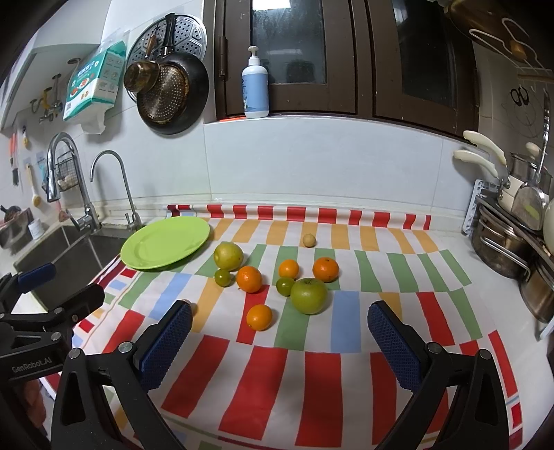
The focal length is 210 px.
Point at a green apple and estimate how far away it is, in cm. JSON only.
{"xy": [308, 293], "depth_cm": 26.3}
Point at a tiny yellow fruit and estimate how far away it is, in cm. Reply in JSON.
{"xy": [308, 239], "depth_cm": 41.9}
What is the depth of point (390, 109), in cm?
41.9
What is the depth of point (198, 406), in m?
0.163
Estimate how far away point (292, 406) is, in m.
0.170
